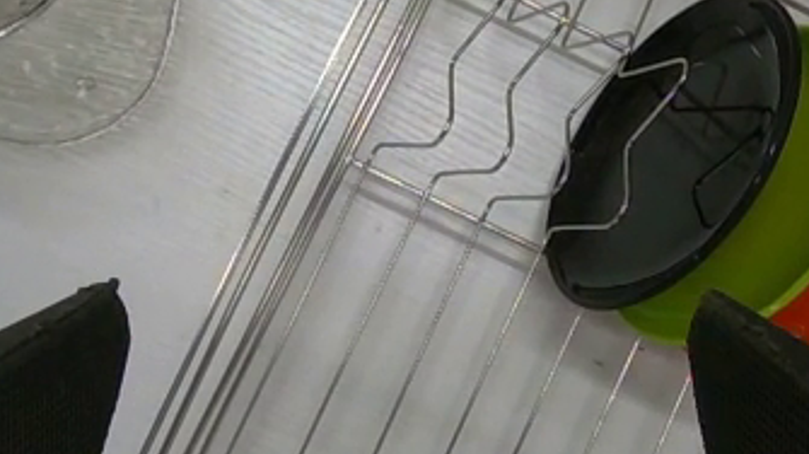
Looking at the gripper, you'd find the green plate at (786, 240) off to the right in this shot.
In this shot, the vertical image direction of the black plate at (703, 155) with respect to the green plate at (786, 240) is up.
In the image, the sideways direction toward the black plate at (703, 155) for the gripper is right.
